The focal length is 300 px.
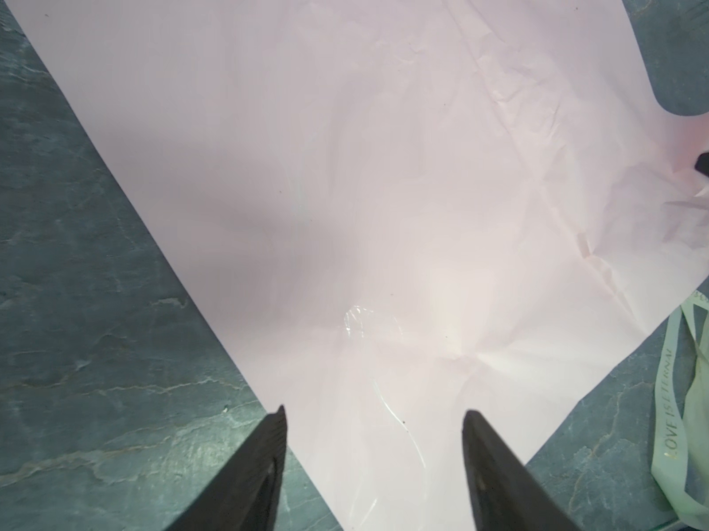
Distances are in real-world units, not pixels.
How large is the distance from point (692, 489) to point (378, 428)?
389 millimetres

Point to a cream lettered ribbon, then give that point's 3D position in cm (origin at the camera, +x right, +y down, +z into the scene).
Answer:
[695, 414], at (39.7, 16.2, 33.2)

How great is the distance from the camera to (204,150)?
6.57 inches

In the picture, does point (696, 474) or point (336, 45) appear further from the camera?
point (696, 474)

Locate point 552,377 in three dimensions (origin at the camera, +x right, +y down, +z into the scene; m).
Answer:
(0.175, 0.093, 0.258)

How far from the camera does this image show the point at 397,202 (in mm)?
208

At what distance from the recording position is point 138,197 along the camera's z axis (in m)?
0.156

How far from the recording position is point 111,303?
0.150 metres

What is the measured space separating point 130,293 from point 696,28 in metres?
0.742

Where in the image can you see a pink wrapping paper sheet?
(374, 184)

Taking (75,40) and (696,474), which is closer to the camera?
(75,40)

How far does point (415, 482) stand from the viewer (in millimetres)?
204

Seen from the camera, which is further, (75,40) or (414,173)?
(414,173)

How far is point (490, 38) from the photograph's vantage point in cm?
24.8

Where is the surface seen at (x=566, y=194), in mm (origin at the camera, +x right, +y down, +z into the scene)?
(203, -63, 276)

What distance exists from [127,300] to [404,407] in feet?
0.561

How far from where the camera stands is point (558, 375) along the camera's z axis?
0.856ft

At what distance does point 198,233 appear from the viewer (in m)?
0.164

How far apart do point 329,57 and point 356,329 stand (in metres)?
0.167
